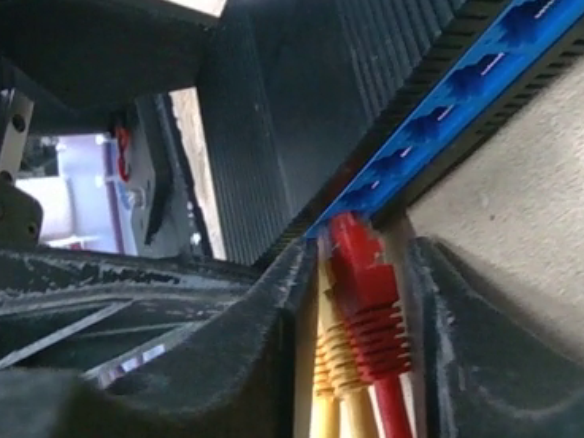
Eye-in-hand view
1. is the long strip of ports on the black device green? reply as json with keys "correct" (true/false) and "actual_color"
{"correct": false, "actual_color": "blue"}
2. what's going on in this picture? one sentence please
a close-up from a gripper shows its dark fingers around a red cable plug and yellowish cables, right by a row of blue ports on a black device.
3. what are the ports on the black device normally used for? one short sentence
they're for plugging in cables to connect devices.
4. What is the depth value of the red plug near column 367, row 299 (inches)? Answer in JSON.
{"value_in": 5.6}
